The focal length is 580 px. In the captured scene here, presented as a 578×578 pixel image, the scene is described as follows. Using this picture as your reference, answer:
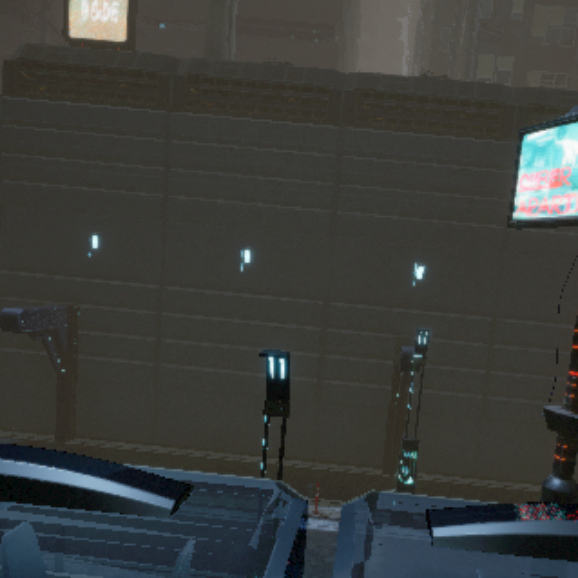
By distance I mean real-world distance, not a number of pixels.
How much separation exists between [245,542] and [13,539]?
32.3 feet

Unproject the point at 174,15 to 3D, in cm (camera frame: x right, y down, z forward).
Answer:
(-572, -1407, 3338)

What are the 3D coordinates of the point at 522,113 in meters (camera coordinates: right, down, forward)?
(8.14, -5.96, 20.11)

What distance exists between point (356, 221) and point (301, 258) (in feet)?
7.58

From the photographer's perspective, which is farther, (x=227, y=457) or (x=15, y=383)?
(x=15, y=383)

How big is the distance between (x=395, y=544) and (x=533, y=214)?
967 centimetres

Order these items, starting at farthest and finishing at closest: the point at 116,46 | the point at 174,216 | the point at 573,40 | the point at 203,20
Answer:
the point at 203,20 → the point at 573,40 → the point at 116,46 → the point at 174,216

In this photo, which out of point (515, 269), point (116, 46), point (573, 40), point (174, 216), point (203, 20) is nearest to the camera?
point (515, 269)

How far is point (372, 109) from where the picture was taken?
20.9 meters

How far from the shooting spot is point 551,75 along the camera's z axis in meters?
30.5

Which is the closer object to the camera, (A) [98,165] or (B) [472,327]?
(B) [472,327]

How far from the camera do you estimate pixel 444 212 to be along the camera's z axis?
20.1 m

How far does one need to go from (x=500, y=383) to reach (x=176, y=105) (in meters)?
15.1

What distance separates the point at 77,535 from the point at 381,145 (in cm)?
1507

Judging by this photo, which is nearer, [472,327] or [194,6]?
[472,327]

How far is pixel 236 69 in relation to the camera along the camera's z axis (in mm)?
21896

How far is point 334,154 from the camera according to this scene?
20712mm

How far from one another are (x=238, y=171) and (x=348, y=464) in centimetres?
1125

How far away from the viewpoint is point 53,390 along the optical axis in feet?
73.5

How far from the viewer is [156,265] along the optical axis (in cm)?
2179

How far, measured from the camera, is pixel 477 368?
20.1m

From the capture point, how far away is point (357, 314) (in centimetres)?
2053

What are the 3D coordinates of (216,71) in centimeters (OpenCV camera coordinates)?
(-238, -745, 2188)
